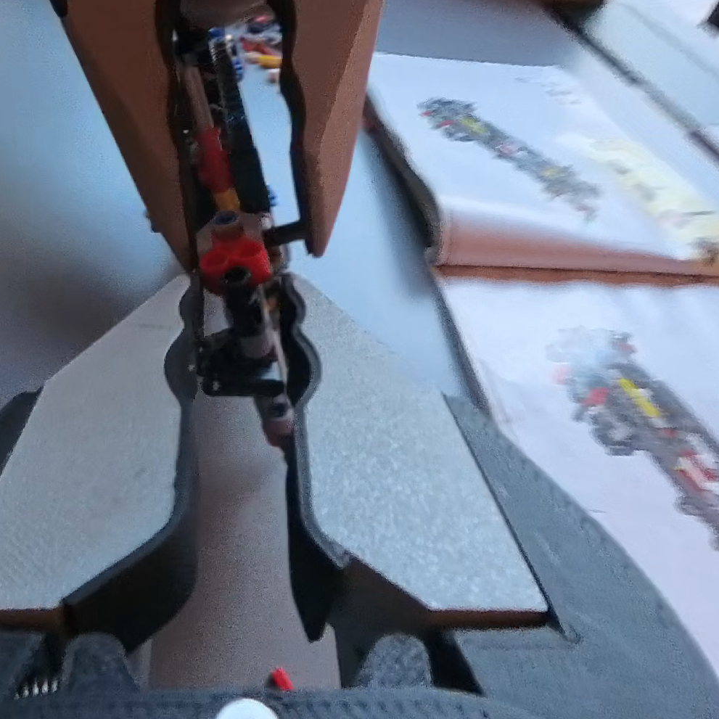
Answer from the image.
Tell me how far it is between the model at (230, 167) and the red connector at (230, 253).
(A) 3.0 centimetres (B) 1.4 centimetres (C) 6.3 centimetres
(A)

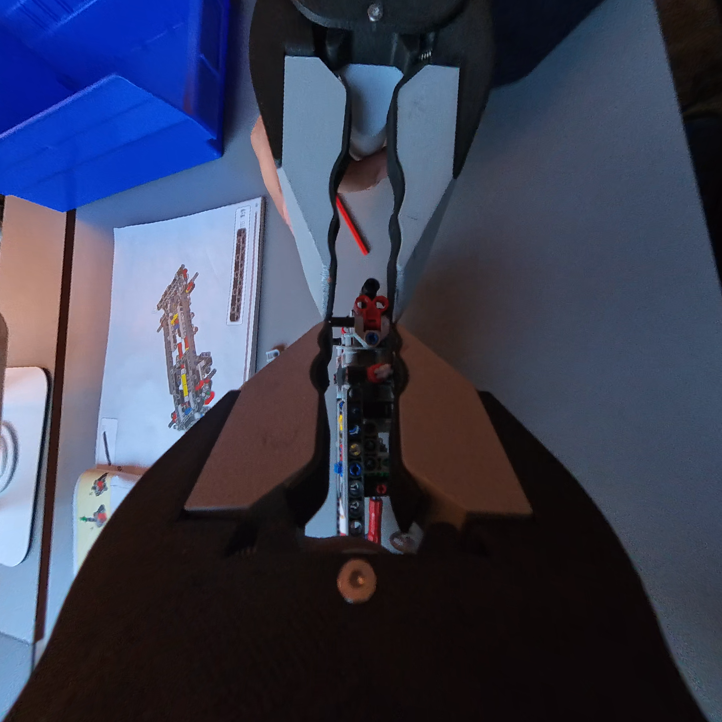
Tell me how far it is between the red connector at (370, 309) and the red axle at (352, 226).
(A) 7.4 centimetres (B) 14.0 centimetres
(B)

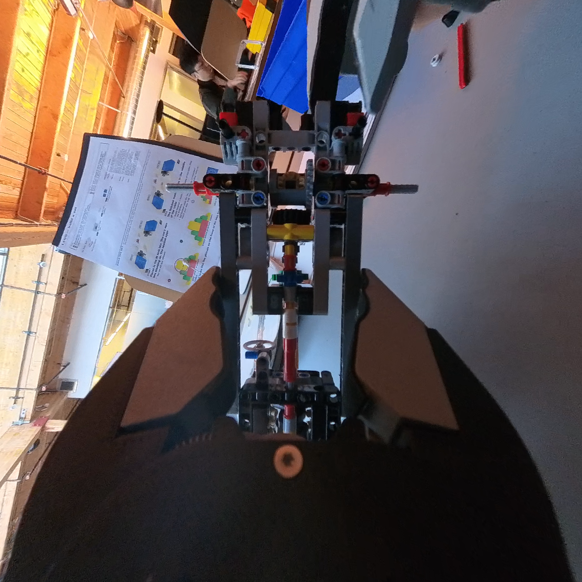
Tell me how far it is between the grey counter at (472, 283) and pixel (95, 7).
(A) 186.4 centimetres (B) 1642.5 centimetres (C) 385.1 centimetres (D) 795.3 centimetres
(D)

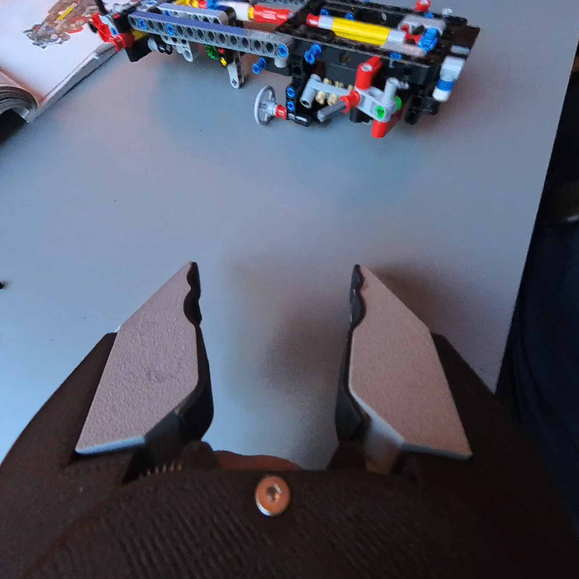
Tell me how far it is between pixel (377, 201) and the brick-built chassis at (305, 44).
(A) 2.9 centimetres (B) 4.3 centimetres (C) 6.3 centimetres (D) 9.3 centimetres
(D)

